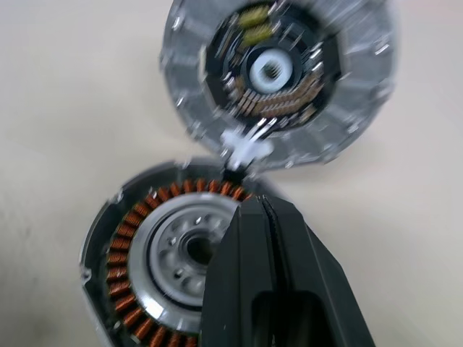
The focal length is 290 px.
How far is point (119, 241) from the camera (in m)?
0.120
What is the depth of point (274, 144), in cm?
13.4
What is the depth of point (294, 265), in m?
0.060
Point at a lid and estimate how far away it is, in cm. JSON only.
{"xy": [277, 83], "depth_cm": 12.4}
